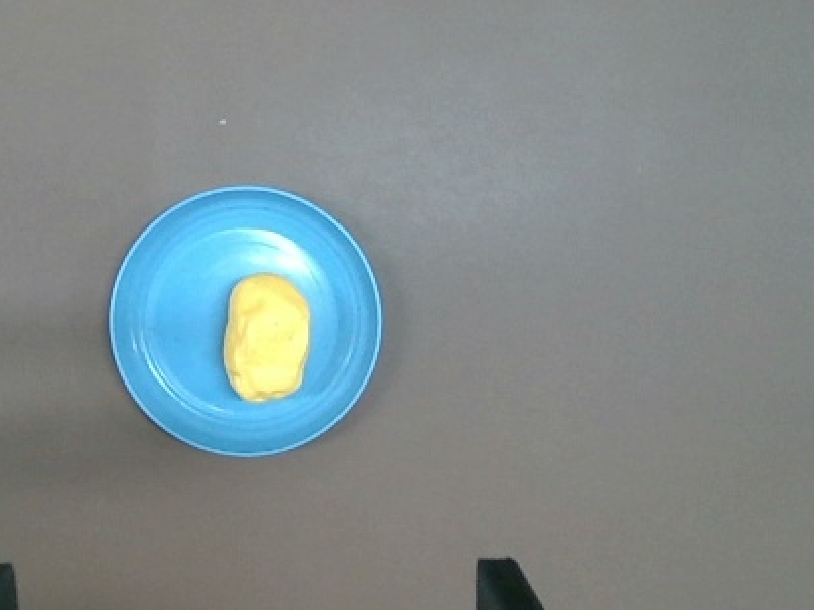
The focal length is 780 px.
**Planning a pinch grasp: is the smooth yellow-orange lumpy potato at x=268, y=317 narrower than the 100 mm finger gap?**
yes

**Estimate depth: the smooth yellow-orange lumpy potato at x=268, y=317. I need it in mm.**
545 mm from the camera.

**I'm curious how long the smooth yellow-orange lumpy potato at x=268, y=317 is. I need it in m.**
Roughly 0.089 m at its longest.

